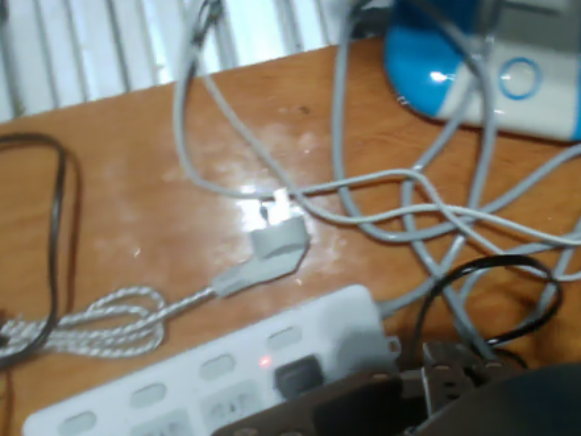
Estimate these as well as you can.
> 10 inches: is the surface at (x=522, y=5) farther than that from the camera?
Yes.
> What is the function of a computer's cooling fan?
To remove excess heat
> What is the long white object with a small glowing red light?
A power strip
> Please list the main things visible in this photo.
The photo shows several cables, a plug, a power strip, and a blue and white object on a brown surface.
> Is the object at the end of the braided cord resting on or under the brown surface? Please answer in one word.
On
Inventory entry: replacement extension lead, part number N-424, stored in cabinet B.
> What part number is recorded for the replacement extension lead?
The recorded part number is N-424.
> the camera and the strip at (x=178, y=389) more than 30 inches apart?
No.
